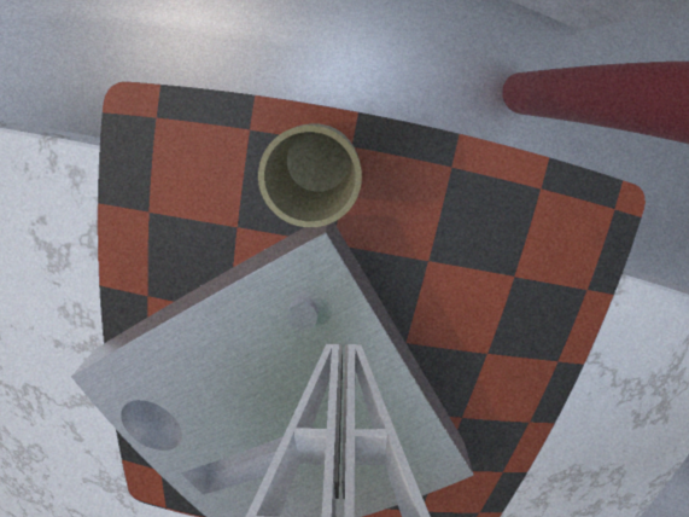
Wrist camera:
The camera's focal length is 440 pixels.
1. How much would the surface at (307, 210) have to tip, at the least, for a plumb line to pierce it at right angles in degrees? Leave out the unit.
88
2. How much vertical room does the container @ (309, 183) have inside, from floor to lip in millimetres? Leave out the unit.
52
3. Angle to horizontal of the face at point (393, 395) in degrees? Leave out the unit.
0
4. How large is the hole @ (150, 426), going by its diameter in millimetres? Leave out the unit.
46
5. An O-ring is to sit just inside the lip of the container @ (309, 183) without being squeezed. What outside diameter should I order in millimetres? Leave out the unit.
40
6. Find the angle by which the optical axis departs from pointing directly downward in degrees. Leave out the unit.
20
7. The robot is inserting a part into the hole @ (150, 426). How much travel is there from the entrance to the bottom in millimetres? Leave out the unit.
28
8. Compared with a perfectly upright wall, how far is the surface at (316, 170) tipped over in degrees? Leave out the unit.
90
